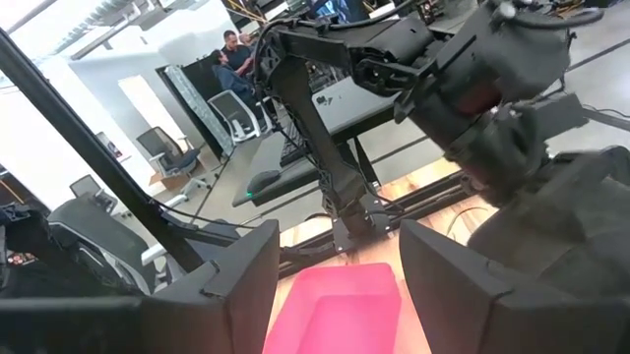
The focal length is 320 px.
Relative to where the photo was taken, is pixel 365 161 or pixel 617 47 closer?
pixel 365 161

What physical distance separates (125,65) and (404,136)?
4317 millimetres

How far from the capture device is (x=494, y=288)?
2.44 inches

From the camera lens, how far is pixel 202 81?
16.268ft

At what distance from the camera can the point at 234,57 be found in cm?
459.3

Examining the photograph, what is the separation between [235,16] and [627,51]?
15.592ft

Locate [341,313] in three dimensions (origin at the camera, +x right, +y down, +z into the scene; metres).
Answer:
(0.052, 0.235, 0.557)

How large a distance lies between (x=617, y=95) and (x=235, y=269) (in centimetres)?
283.2

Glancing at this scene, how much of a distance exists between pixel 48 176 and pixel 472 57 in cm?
568.7

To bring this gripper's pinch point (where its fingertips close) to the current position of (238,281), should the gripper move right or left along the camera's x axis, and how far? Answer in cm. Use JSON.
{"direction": "left", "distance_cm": 2.5}

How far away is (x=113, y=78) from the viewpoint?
4759 mm

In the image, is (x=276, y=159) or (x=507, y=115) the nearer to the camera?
(x=507, y=115)

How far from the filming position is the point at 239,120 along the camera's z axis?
159.66 inches

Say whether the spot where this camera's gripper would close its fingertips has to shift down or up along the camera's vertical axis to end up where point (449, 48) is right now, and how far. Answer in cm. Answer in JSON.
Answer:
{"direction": "up", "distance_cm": 12.8}

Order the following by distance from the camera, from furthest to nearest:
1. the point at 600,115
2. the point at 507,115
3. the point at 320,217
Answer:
1. the point at 600,115
2. the point at 320,217
3. the point at 507,115

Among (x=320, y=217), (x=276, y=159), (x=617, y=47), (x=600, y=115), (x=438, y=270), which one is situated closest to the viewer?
(x=438, y=270)

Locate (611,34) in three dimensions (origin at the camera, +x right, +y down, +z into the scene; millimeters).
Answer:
(2551, -1228, 2692)

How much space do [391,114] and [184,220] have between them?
62.2cm

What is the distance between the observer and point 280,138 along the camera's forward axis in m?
1.467

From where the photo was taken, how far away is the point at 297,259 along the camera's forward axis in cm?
70.8

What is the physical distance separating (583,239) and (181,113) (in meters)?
5.535

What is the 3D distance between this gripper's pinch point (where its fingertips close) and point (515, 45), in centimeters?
21.9

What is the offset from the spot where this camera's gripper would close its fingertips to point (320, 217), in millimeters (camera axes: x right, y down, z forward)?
(13, 84, 745)

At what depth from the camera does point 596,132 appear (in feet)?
6.053

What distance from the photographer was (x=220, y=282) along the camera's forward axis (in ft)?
0.207

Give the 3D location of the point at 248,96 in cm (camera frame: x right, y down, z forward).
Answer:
(-81.4, -106.6, 412.0)

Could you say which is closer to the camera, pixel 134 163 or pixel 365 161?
pixel 365 161
